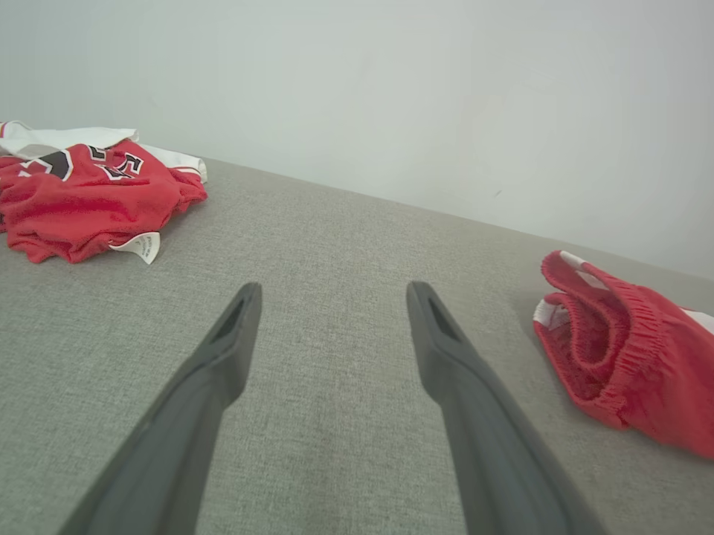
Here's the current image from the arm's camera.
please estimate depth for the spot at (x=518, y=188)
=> 63.1 centimetres
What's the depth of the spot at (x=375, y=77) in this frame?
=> 54.7 centimetres
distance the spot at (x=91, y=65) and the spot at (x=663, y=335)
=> 77.0 centimetres
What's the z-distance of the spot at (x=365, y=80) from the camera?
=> 54.9 centimetres
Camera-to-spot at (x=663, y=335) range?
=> 21.3 centimetres
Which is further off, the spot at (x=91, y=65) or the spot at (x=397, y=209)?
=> The spot at (x=91, y=65)
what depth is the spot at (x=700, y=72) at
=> 53.9 centimetres
